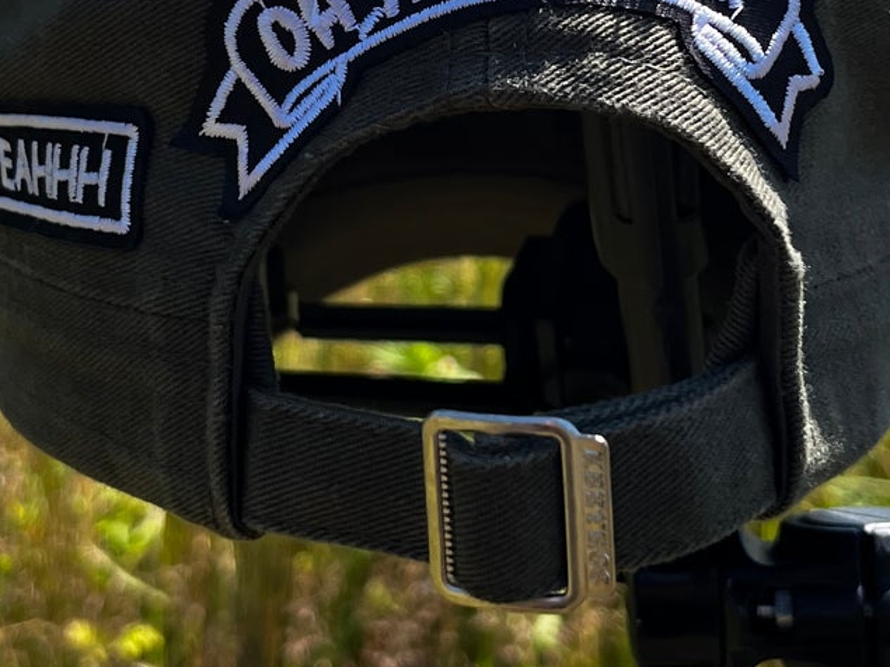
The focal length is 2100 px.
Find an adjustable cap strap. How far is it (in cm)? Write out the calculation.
Pixel: (517, 477)
Opposite edges: (243, 488), (782, 471)
Size in the image = sqrt((782 - 243)^2 + (488 - 471)^2) = 539 px
Actual size: about 8.9 cm
Depth = focal length * actual size / size in the image = 2100 * 8.9 / 539 = 34.7 cm
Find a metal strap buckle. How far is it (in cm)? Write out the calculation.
Pixel: (572, 507)
Opposite edges: (423, 423), (615, 578)
Size in the image = sqrt((615 - 423)^2 + (578 - 423)^2) = 247 px
Actual size: about 3.9 cm
Depth = focal length * actual size / size in the image = 2100 * 3.9 / 247 = 33.2 cm
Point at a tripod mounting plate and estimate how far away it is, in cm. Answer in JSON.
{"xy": [858, 604], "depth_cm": 38.4}
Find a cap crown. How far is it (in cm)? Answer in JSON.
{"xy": [437, 4], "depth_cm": 34.3}
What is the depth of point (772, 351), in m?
0.357
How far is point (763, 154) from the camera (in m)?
0.352
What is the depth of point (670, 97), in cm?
33.9
